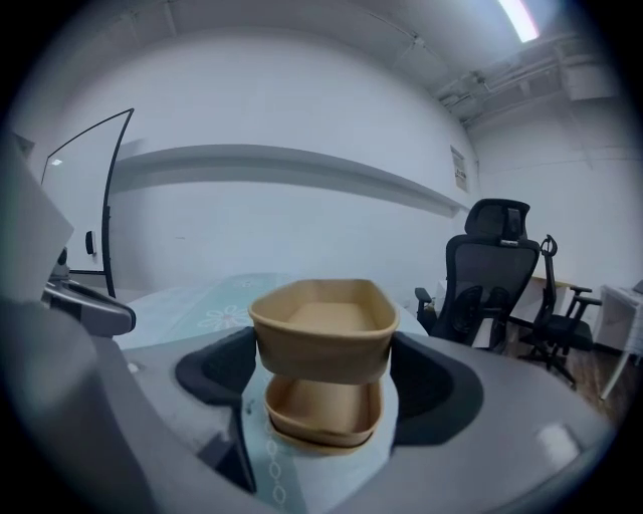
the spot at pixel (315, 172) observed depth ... 97.6 cm
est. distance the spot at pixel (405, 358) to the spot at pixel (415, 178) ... 146.8 cm
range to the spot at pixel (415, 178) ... 109.6 cm
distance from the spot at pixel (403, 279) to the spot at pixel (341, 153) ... 120.4 cm
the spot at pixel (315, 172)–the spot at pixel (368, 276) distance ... 88.9 cm
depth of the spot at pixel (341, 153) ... 85.6 cm
